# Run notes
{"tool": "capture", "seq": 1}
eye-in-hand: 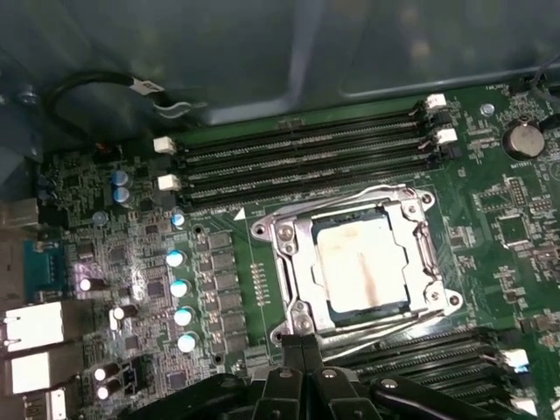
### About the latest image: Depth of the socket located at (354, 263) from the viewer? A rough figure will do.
about 18 cm

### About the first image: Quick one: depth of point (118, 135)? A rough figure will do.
about 19 cm

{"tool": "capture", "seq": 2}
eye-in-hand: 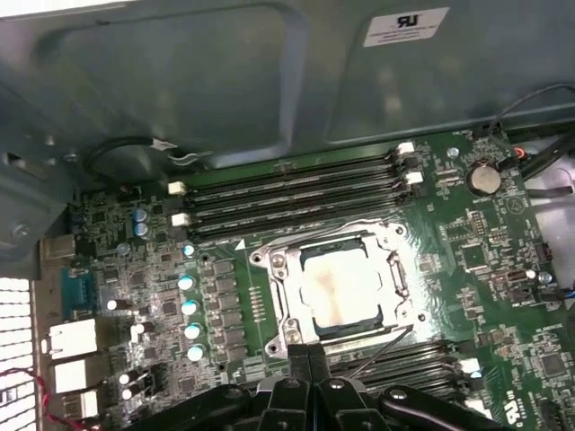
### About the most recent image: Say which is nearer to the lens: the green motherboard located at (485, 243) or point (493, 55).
point (493, 55)

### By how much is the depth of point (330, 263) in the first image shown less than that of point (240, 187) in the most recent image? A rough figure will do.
6 cm

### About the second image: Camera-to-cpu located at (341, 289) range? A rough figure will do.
about 22 cm

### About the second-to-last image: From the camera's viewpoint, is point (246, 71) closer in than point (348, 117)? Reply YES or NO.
YES

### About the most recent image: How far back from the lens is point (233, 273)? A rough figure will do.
about 22 cm

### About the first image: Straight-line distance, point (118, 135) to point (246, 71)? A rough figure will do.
about 8 cm

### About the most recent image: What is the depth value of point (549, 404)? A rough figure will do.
about 21 cm

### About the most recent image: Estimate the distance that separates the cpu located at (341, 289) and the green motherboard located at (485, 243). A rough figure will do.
about 10 cm

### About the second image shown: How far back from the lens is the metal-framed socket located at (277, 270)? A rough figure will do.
about 22 cm

